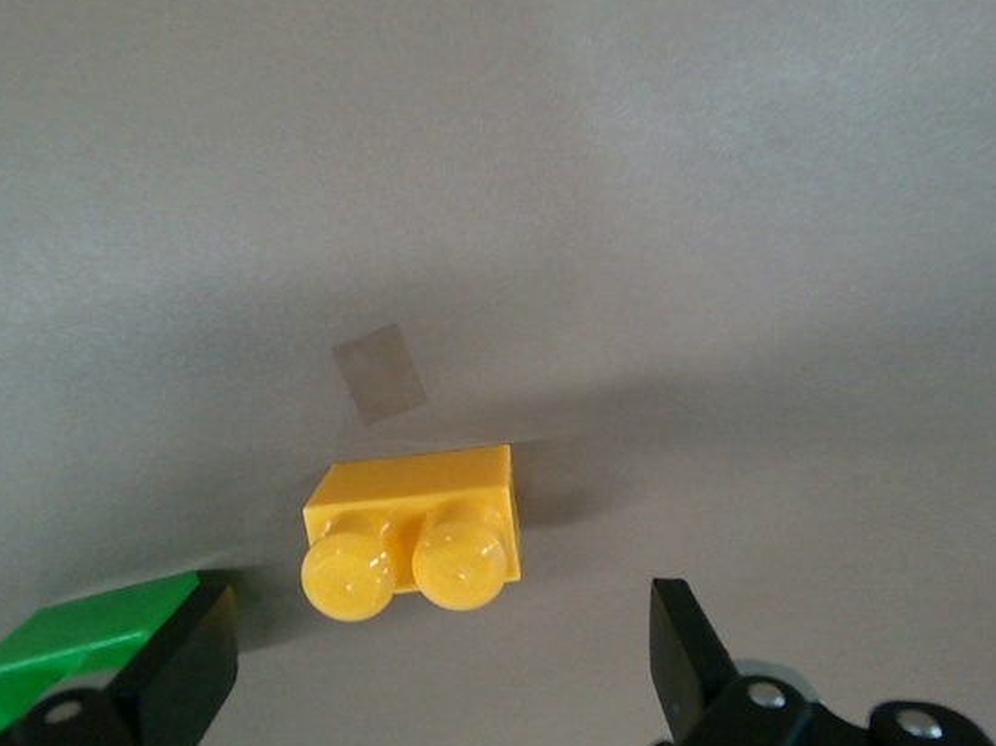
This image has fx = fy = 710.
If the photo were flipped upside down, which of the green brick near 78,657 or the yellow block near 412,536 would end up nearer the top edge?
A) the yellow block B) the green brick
B
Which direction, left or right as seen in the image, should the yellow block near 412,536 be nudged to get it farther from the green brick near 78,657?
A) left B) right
B
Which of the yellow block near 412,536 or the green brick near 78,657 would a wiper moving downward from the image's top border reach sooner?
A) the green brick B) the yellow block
B
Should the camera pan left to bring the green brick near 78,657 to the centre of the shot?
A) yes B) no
A
